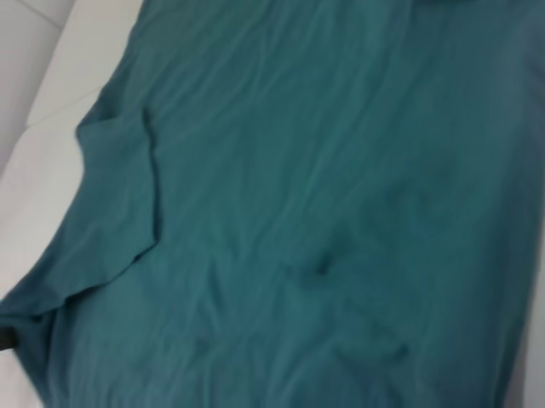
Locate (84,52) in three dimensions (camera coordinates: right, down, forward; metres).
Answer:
(-0.286, -0.230, 0.775)

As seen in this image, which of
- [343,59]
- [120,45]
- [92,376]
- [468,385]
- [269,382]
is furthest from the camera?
[120,45]

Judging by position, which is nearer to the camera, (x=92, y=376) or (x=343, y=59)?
(x=343, y=59)

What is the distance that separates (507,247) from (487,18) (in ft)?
0.418

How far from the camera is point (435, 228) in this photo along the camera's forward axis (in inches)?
9.61

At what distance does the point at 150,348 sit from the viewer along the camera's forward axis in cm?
35.5

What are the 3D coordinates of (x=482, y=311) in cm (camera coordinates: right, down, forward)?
(8.6, 4.4, 21.8)

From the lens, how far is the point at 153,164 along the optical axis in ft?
1.524

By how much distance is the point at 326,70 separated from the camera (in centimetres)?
35.0

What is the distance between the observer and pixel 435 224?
245 mm

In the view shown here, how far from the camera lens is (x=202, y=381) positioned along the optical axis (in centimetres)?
30.5

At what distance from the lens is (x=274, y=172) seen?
342mm

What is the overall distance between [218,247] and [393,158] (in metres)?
0.137

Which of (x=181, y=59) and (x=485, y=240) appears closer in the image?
(x=485, y=240)

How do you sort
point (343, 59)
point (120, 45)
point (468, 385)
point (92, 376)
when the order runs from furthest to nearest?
point (120, 45), point (92, 376), point (343, 59), point (468, 385)

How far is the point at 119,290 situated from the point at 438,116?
0.280 meters

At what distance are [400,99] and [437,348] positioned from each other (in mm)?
140

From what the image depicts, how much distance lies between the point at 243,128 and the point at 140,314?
157 mm

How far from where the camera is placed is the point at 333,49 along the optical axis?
355 mm

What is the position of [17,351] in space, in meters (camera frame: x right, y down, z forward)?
(-0.229, 0.128, 0.460)

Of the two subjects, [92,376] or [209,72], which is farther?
[209,72]

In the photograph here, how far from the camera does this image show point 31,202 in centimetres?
67.2

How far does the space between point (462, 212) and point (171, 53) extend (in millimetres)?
394
